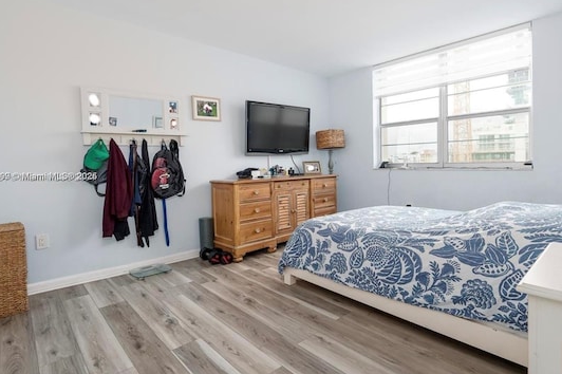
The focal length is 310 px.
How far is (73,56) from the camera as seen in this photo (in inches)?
110

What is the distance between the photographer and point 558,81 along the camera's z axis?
108 inches

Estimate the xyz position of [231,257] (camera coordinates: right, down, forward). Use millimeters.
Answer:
(-508, 738, 3360)

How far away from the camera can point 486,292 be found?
58.5 inches

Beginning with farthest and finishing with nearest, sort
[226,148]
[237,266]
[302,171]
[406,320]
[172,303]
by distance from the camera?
1. [302,171]
2. [226,148]
3. [237,266]
4. [172,303]
5. [406,320]

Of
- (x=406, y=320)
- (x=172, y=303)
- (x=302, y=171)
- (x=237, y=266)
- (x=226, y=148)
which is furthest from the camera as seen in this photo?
(x=302, y=171)

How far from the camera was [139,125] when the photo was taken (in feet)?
10.3

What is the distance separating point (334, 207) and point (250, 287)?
2.09m

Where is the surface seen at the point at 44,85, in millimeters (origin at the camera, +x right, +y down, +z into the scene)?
(-1950, -851, 2691)

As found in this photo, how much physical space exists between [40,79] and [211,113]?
153 centimetres

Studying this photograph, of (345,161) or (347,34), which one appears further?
(345,161)

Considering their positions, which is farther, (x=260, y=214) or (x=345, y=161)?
(x=345, y=161)

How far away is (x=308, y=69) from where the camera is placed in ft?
14.6

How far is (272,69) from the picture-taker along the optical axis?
417 centimetres

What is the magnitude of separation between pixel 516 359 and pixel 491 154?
2570 millimetres

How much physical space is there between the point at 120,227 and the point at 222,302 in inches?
50.2

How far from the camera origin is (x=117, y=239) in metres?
2.99

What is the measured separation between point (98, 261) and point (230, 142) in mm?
1833

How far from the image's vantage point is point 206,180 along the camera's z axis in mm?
3654

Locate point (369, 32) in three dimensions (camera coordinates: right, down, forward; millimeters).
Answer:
(927, -1619, 3153)

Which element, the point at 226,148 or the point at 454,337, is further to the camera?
the point at 226,148

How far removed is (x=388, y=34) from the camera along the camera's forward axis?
10.5 ft

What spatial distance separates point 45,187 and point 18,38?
1201 mm
